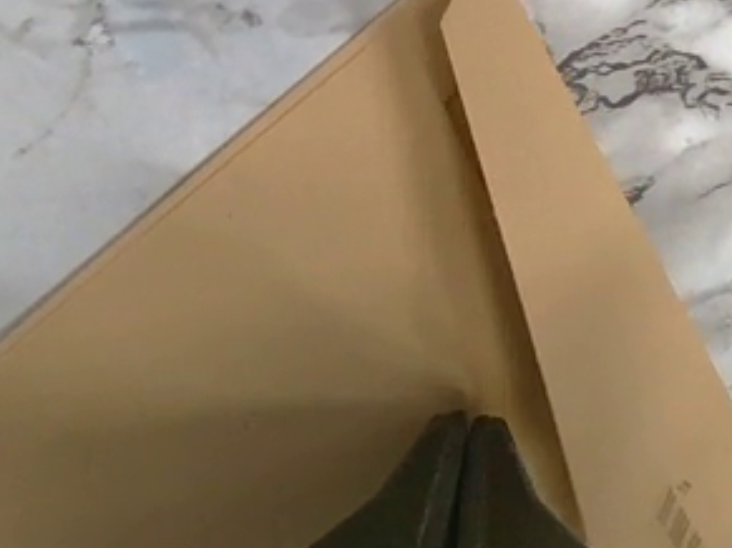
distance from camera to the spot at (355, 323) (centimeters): 13.6
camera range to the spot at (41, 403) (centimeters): 12.3
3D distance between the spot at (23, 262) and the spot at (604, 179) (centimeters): 8.1
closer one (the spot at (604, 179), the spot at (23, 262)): spot at (23, 262)
